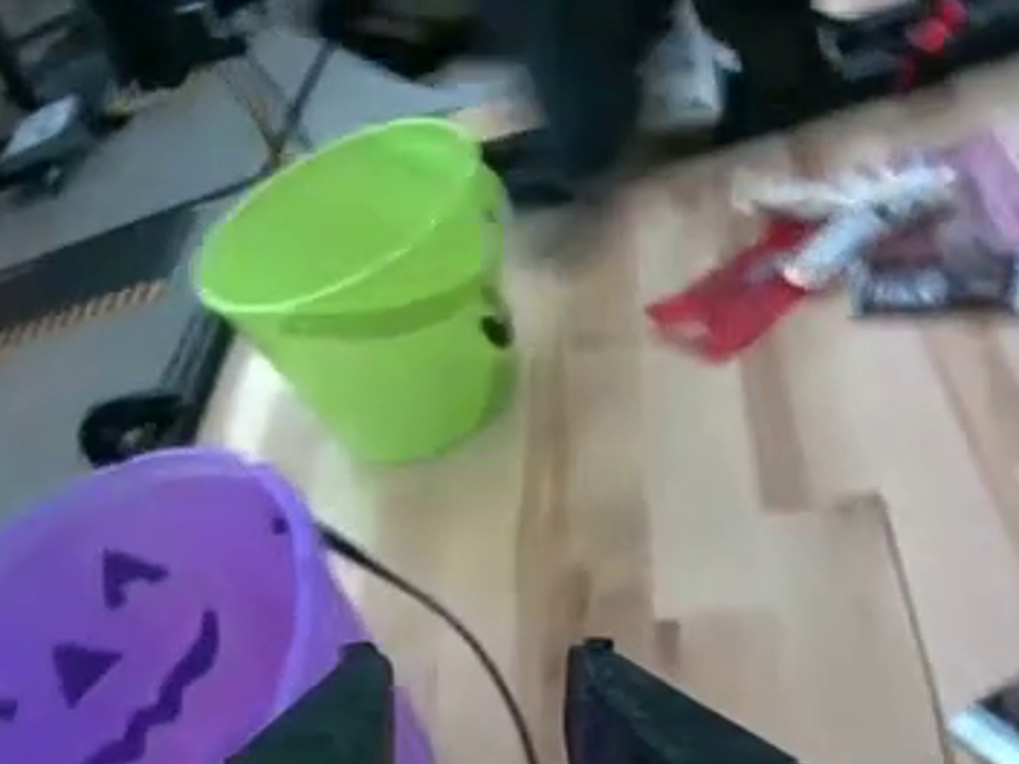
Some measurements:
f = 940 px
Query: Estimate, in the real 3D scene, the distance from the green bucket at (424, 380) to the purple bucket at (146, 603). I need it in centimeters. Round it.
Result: The distance separating the green bucket at (424, 380) and the purple bucket at (146, 603) is roughly 16 centimetres.
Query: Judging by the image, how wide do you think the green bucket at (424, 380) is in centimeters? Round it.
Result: The real-world width of the green bucket at (424, 380) is close to 17 centimetres.
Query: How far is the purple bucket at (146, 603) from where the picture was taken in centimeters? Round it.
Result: Seen from the camera, the purple bucket at (146, 603) lies at a depth of 37 centimetres.
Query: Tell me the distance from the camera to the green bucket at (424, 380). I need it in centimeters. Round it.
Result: From where the picture was taken, the green bucket at (424, 380) is about 44 centimetres away.
